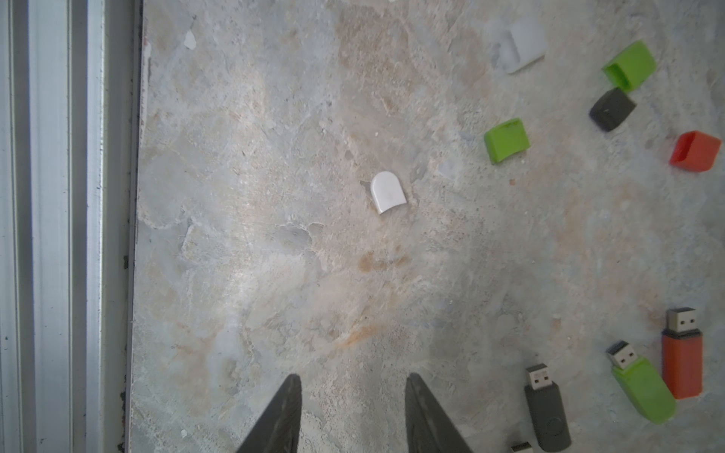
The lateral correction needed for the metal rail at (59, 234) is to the left.
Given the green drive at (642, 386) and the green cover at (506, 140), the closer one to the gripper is the green cover.
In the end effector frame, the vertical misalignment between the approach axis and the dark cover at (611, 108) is 0.09 m up.
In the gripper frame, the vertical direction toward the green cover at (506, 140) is up.
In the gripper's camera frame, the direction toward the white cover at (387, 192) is up.
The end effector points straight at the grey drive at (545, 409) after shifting 0.12 m right and 0.07 m down.
